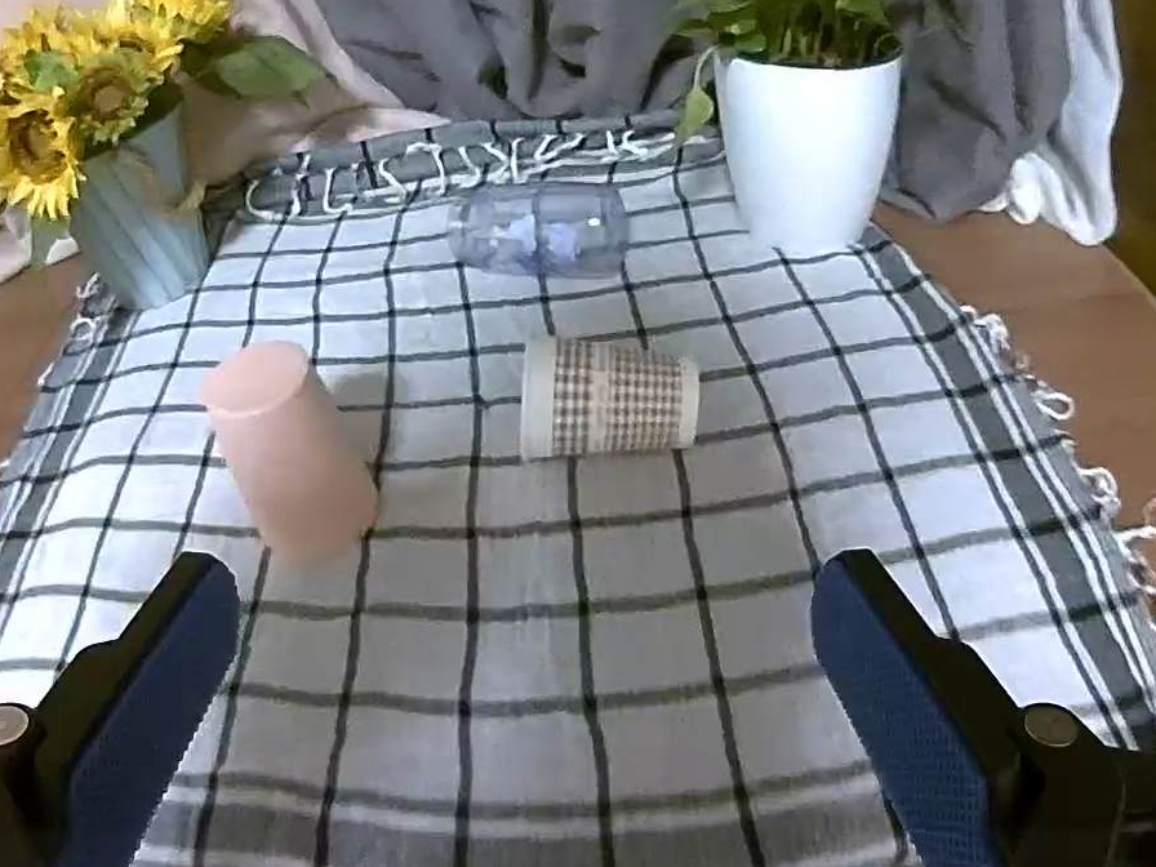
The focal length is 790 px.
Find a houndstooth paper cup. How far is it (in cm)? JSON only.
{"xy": [587, 395], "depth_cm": 40.9}
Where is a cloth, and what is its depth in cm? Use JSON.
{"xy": [551, 716], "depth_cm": 32.3}
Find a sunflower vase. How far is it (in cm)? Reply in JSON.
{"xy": [136, 221], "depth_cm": 58.9}
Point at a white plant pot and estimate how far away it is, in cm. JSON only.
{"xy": [809, 133], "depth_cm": 50.4}
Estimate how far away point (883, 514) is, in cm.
37.9
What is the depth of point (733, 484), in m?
0.414
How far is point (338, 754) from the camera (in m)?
0.318
